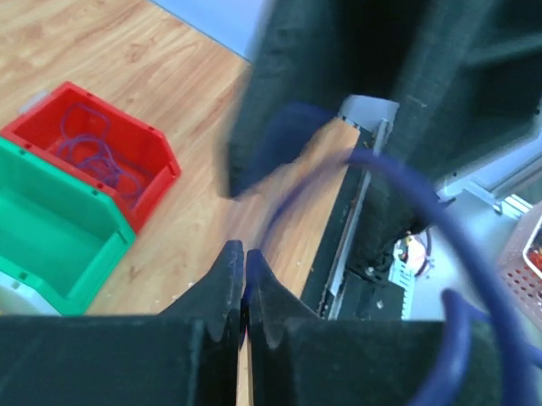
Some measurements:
Of point (5, 181) and point (187, 51), nearest the camera position is point (5, 181).
For point (326, 280) versus point (5, 144), the deeper object is point (326, 280).
In camera coordinates, point (247, 9) has a depth of 81 cm.
In this image, the depth of point (346, 142) is roughly 78 cm.
Looking through the camera, point (314, 267) is about 59 cm away.
